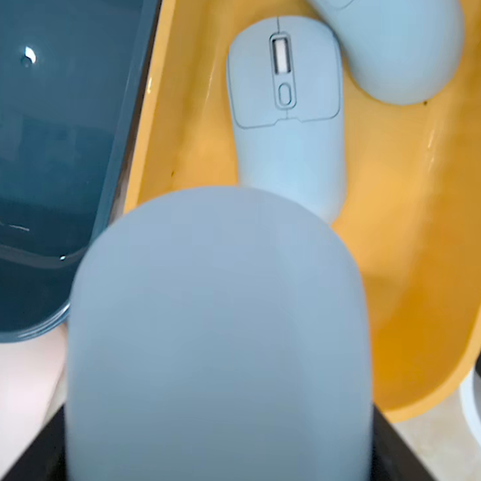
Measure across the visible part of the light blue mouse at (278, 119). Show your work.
Real span ≈ 5.2 cm
Opposite edges: (233, 122), (342, 117)
Apparent span = √((342 - 233)² + (122 - 117)²) = 109 px
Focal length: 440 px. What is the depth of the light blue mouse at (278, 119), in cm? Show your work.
Distance from the camera = focal length × real span / apparent span = 440 × 5.2 / 109 = 21.0 cm
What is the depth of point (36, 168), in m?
0.256
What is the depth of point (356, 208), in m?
0.246
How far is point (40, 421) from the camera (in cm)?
25.2
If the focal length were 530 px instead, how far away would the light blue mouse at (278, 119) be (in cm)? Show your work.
Distance from the camera = focal length × real span / apparent span = 530 × 5.2 / 109 = 25.3 cm
